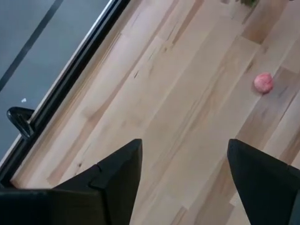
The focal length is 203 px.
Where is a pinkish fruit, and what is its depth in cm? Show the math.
Pixel: (263, 81)
Endpoints: (262, 72), (262, 94)
Size in pixels = 94 - 72 = 22 px
Physical size: about 3.4 cm
Distance = focal length * physical size / size in pixels = 203 * 3.4 / 22 = 31.4 cm
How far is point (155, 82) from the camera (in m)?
0.375
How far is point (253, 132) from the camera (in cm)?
32.3
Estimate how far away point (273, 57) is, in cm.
33.7
